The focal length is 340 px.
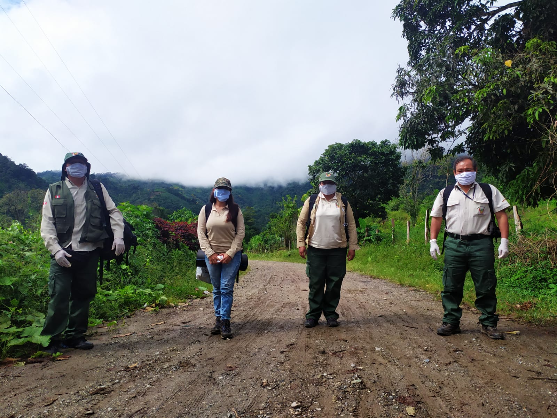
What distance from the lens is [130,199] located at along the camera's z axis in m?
53.2

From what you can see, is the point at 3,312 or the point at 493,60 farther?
the point at 493,60

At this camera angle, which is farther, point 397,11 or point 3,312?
point 397,11

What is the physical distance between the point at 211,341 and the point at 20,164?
26.4 metres

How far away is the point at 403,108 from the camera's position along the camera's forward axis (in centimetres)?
962

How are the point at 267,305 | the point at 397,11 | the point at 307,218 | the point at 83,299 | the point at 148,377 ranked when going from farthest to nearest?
the point at 397,11
the point at 267,305
the point at 307,218
the point at 83,299
the point at 148,377

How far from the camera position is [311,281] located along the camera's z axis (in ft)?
14.7

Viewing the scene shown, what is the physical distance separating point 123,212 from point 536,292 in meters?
9.06

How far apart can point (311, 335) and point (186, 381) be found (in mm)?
1640

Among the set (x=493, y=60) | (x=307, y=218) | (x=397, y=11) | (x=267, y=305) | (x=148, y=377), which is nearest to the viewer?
(x=148, y=377)

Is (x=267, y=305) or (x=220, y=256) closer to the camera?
(x=220, y=256)

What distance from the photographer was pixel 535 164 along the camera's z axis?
281 inches

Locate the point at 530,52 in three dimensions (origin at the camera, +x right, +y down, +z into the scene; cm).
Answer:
(523, -325, 707)

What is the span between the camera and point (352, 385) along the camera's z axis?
8.51 feet

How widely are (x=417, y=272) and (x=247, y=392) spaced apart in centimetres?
791

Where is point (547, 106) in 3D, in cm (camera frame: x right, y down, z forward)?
(527, -200, 667)

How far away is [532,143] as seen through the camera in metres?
7.48

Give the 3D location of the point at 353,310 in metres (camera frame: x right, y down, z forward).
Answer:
(1.14, 1.55, 5.19)

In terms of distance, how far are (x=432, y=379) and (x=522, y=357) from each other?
1.06 metres

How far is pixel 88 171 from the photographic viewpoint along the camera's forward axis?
3873 mm

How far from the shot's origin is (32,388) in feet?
8.84

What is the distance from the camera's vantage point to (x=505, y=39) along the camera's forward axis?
27.8ft

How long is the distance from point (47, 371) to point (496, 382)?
3741 millimetres
